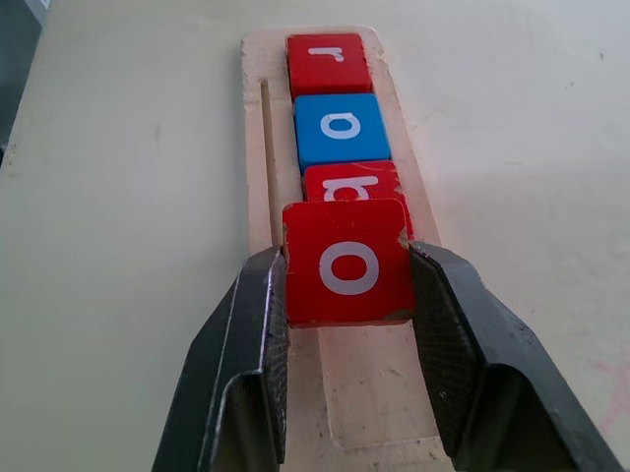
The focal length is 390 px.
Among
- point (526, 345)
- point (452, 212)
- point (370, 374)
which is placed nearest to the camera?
point (526, 345)

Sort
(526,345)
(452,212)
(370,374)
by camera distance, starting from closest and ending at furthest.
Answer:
(526,345), (370,374), (452,212)

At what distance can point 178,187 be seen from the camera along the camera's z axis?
13.6cm

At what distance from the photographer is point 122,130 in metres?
0.148

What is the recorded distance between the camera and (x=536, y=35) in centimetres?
17.7

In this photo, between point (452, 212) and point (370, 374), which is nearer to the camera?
point (370, 374)

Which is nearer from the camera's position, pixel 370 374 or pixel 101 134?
pixel 370 374

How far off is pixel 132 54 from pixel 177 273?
10.8 centimetres

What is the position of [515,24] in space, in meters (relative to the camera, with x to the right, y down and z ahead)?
(0.096, -0.100, 0.181)

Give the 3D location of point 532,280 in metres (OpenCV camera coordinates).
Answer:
(0.070, 0.014, 0.122)

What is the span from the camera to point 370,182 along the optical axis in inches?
4.95

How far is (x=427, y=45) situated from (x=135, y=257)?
0.151 metres

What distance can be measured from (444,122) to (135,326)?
0.132 meters

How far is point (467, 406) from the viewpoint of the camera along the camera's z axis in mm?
62

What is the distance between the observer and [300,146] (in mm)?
134

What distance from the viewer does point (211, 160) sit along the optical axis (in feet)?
0.464

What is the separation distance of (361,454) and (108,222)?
0.105 meters

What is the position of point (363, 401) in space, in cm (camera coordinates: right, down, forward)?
(1.4, 4.3, 10.1)

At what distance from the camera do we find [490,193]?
13.7 cm

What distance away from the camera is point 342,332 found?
0.362 ft

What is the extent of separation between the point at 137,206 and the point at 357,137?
0.079 meters

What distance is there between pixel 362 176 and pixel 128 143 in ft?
0.291

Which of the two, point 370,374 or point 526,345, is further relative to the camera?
point 370,374
